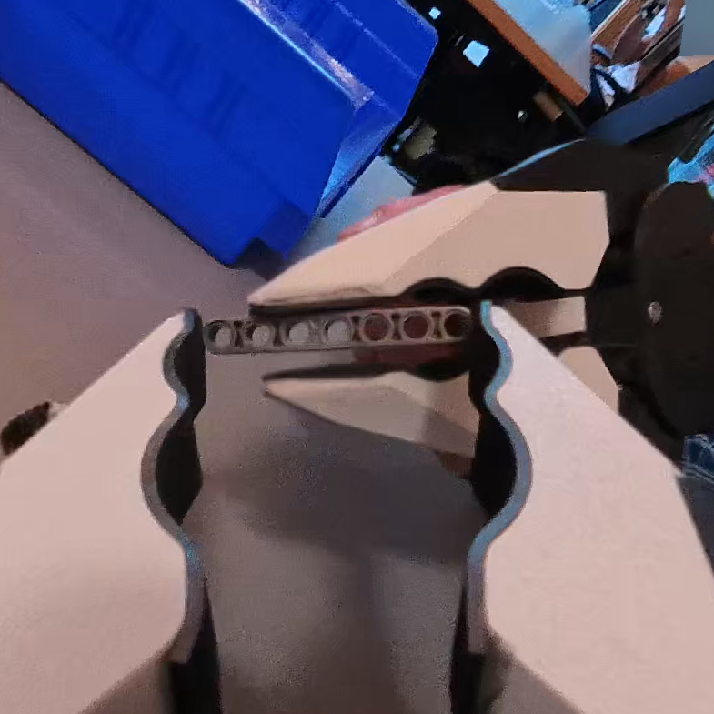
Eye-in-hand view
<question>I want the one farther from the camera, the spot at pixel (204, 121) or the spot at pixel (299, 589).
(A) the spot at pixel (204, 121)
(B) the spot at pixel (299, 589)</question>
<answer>A</answer>
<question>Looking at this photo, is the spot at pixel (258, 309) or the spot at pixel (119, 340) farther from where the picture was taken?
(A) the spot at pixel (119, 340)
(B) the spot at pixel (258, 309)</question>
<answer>A</answer>
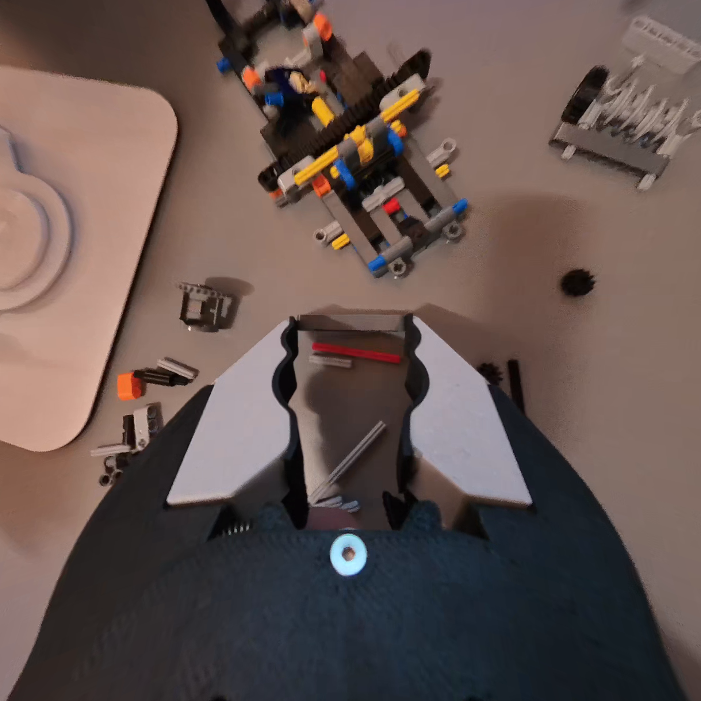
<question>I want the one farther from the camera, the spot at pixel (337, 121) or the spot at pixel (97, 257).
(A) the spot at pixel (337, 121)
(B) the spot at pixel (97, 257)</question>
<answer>B</answer>
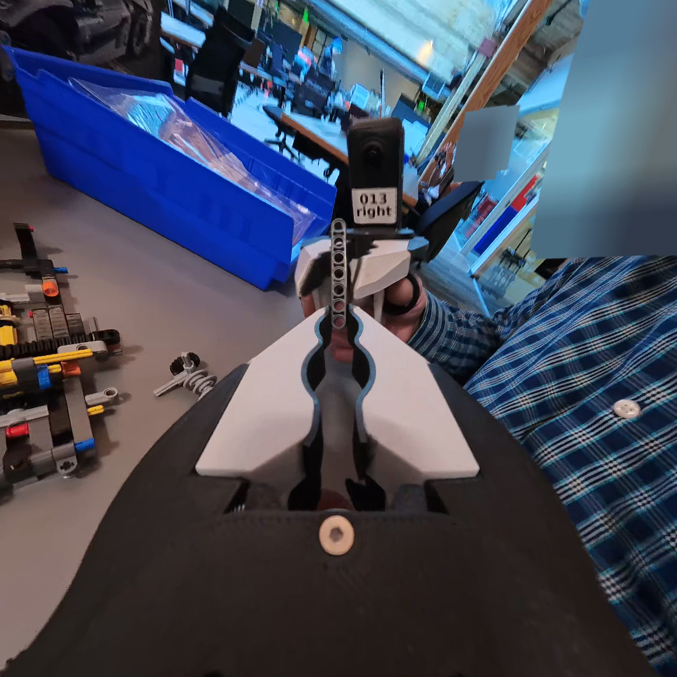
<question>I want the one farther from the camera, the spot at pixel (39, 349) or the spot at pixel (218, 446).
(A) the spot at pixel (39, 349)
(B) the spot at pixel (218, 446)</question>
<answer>A</answer>
